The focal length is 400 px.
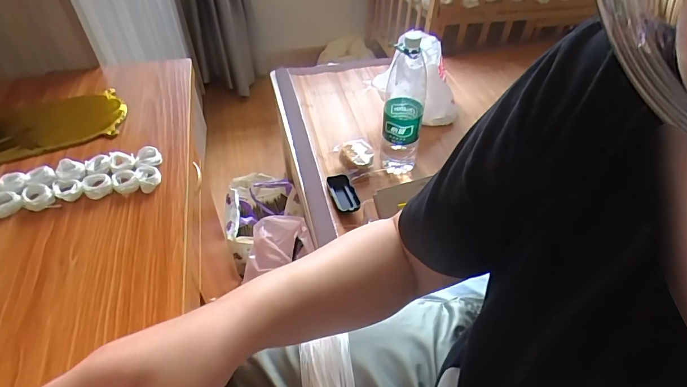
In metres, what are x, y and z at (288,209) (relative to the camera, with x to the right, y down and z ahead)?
(-0.158, 0.046, 1.153)

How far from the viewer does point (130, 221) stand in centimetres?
40.4

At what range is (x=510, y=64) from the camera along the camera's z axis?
129.2 cm

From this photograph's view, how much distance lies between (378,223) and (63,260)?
0.306 m

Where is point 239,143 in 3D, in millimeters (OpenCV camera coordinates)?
(-419, -204, 1625)

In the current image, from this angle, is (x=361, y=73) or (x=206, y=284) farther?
(x=361, y=73)

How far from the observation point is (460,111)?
109.3 cm

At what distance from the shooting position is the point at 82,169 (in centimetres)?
45.0

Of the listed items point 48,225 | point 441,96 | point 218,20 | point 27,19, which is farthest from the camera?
point 218,20

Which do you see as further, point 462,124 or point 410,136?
point 462,124

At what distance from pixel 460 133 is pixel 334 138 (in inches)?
13.90

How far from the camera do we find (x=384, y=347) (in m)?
0.502

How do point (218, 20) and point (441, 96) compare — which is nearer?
point (441, 96)

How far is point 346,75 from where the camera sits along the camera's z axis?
1286mm

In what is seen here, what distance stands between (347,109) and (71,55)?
0.715m

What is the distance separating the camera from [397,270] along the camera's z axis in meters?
0.414

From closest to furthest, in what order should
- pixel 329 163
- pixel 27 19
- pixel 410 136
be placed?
pixel 27 19
pixel 410 136
pixel 329 163

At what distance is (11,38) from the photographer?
1.890 ft

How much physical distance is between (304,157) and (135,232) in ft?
2.269

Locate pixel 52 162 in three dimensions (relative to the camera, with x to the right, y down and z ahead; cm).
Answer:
(-33.9, -3.6, 46.8)

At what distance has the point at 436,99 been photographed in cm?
105.3

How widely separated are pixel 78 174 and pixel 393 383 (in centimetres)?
43.2

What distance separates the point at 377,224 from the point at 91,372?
28.4cm
